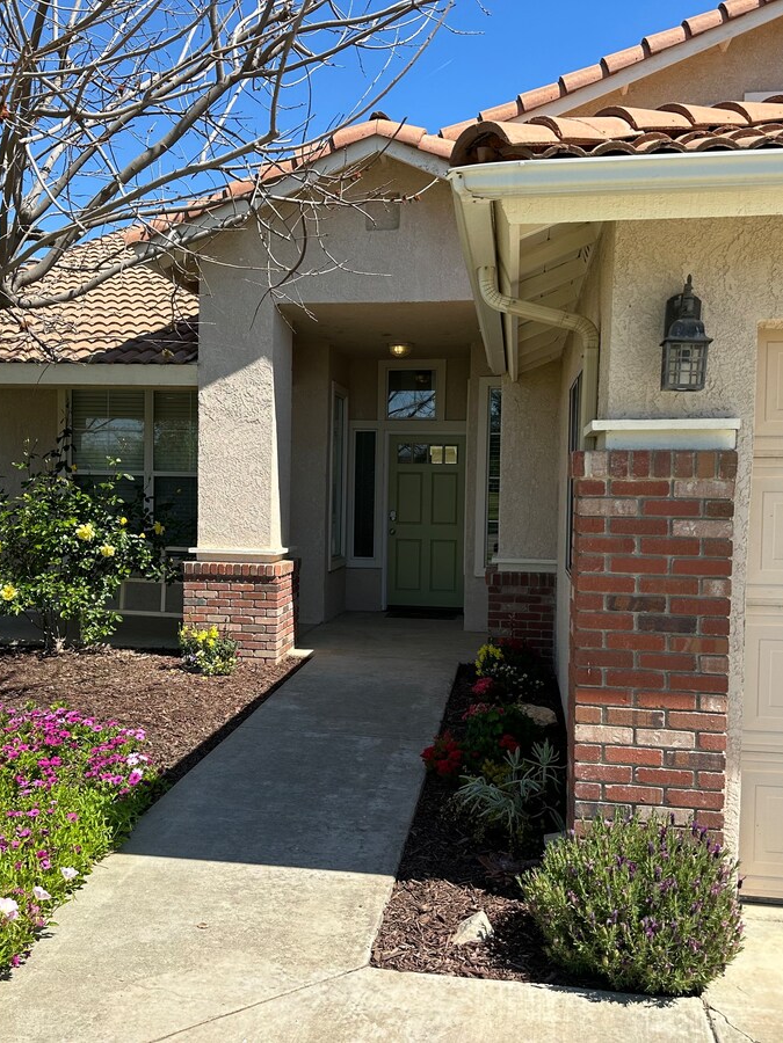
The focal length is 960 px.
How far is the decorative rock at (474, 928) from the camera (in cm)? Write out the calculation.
Edges: (450, 941), (490, 921)
Physical size ≈ 17.2 cm
Size in the image = √((490 − 450)² + (941 − 921)²) = 45 px
Distance from the camera = focal length × physical size / size in the image = 960 × 17.2 / 45 = 366.9 cm
